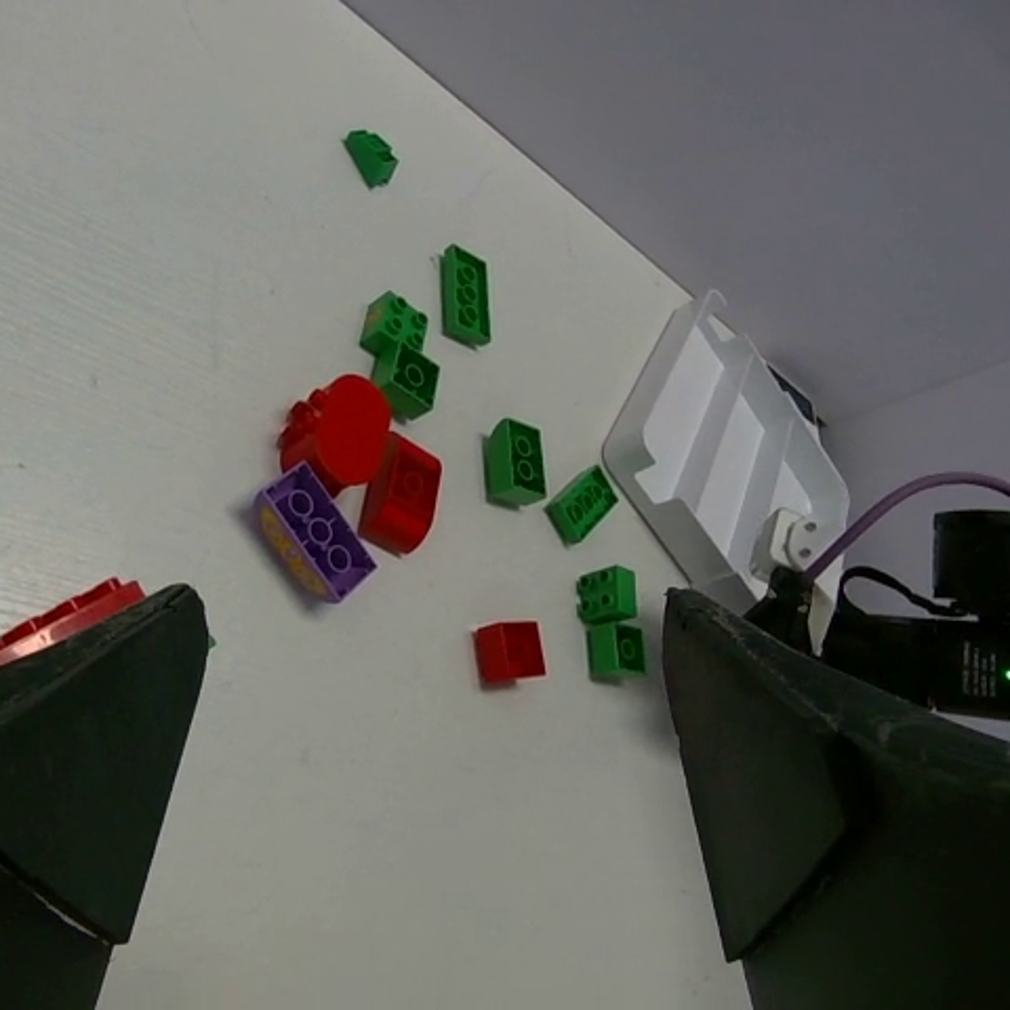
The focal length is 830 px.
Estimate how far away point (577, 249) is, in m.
0.683
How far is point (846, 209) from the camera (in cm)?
71.2
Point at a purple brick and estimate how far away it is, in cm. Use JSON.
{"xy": [299, 520], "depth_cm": 39.1}
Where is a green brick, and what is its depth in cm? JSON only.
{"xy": [514, 463], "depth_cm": 51.6}
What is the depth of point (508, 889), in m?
0.435
